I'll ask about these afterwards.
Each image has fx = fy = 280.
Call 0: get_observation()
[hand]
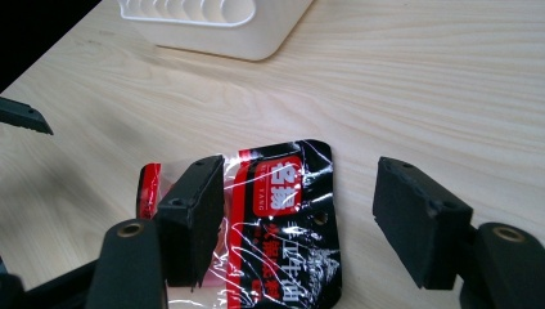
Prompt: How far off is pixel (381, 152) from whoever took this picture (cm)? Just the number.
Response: 18.7

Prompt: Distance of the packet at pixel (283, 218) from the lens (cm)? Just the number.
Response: 17.5

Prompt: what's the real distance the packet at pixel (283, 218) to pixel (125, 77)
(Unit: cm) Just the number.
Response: 31.1

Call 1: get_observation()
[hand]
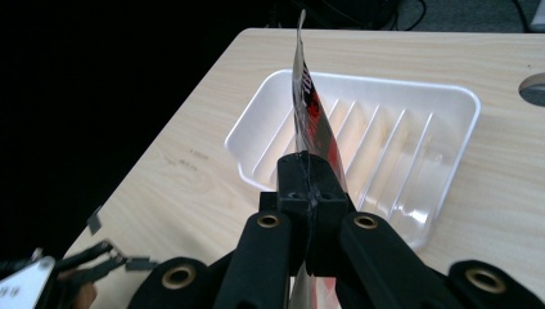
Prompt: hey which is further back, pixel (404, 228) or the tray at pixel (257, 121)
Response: tray at pixel (257, 121)

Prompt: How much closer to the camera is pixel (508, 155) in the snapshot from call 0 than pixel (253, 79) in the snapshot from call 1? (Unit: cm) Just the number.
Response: 37.0

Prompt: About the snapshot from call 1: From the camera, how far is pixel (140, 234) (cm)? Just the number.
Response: 44.7

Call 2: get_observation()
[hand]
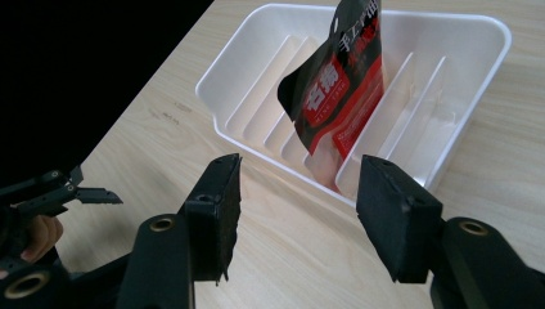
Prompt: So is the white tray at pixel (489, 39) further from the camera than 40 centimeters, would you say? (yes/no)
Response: no

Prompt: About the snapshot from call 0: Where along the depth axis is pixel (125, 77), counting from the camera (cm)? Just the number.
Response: 36.6

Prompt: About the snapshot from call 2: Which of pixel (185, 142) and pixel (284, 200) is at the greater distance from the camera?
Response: pixel (185, 142)

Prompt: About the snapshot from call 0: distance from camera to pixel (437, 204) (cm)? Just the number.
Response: 6.9

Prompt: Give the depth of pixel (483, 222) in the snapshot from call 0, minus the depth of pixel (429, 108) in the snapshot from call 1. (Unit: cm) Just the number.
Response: -12.6

